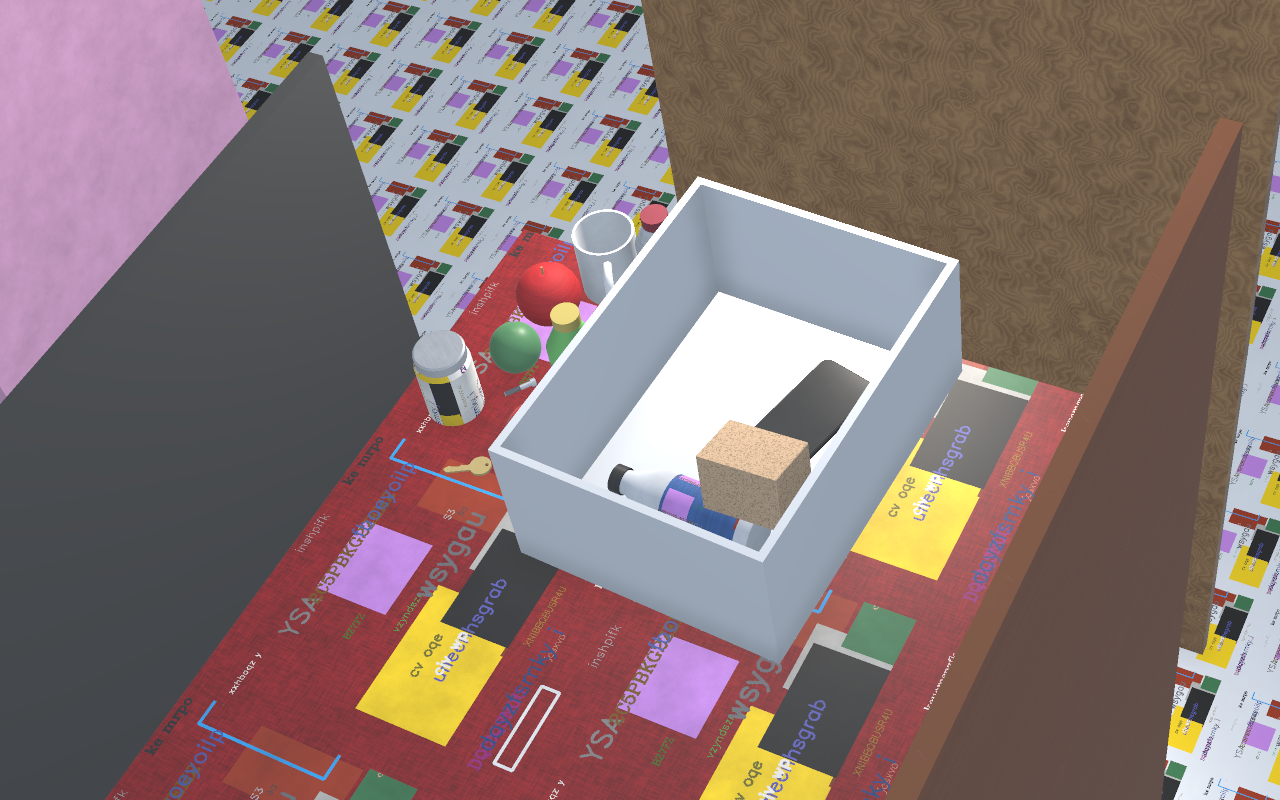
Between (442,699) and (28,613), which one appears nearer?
(442,699)

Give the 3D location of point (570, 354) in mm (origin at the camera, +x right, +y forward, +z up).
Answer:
(-68, 1957, 45)

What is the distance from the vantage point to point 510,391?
2155 millimetres

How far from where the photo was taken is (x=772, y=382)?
2115 millimetres

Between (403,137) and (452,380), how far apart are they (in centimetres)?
187.7

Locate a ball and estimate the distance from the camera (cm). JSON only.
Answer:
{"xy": [515, 347], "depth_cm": 213.7}

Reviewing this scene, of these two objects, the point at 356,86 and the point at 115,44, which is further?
the point at 356,86

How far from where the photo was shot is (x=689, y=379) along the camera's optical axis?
2.134 m

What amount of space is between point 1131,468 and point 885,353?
46.1 centimetres

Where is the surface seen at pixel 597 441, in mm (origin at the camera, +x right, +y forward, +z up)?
(-44, 2072, -43)

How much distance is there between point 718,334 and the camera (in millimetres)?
2169

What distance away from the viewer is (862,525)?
197.5cm

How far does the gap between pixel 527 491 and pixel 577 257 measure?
1.217ft

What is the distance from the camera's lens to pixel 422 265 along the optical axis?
364.4cm

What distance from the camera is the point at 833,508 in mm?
1883

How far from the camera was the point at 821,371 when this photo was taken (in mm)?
2105

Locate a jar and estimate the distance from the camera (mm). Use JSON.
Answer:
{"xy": [447, 378], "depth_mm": 2081}

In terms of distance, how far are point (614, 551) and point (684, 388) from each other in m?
0.279
